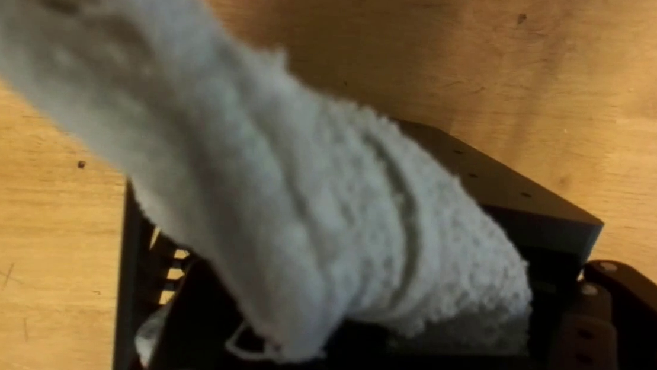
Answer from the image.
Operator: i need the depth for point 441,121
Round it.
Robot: Around 0.25m
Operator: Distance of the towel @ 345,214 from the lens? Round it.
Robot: Around 0.09m
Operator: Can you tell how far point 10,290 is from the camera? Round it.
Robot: Around 0.25m
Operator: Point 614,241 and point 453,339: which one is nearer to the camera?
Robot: Point 453,339
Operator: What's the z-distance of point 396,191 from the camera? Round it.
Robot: Around 0.09m
